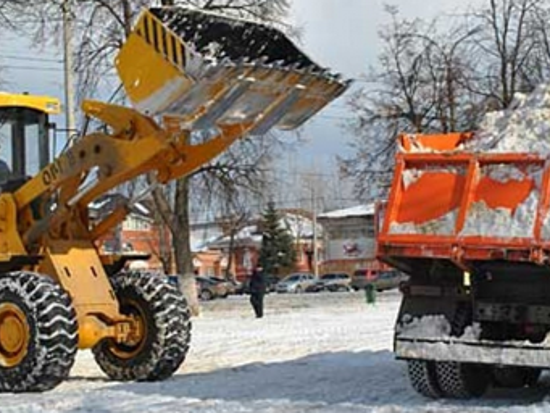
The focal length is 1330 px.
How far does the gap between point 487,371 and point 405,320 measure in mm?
1334

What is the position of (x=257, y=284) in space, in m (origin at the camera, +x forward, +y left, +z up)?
(30.85, 0.41, -1.81)

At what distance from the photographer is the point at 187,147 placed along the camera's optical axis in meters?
13.5

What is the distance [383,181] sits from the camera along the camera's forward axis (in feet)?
114

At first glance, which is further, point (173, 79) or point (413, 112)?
point (413, 112)

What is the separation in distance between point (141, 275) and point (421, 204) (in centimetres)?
453

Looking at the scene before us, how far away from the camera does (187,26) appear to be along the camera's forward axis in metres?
12.6

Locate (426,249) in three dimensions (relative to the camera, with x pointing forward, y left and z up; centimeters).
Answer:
(1128, -129, -36)

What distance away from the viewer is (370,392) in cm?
1281

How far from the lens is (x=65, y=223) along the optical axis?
47.3ft

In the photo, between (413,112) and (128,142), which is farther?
(413,112)

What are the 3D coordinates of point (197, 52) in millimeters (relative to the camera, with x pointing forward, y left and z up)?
(12145, 704, 1403)

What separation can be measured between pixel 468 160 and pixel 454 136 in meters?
1.40

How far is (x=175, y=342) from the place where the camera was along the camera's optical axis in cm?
1448

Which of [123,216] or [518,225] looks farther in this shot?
[123,216]

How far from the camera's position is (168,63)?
12.2m

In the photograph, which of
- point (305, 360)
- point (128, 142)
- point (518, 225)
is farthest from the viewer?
point (305, 360)

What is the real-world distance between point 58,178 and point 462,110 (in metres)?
21.9

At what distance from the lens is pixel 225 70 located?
12.2 metres

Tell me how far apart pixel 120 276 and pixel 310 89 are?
354 cm

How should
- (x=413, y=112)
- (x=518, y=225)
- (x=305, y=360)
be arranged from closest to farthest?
1. (x=518, y=225)
2. (x=305, y=360)
3. (x=413, y=112)

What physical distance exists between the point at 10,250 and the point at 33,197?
0.62 m

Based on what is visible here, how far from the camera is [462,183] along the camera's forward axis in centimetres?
1137
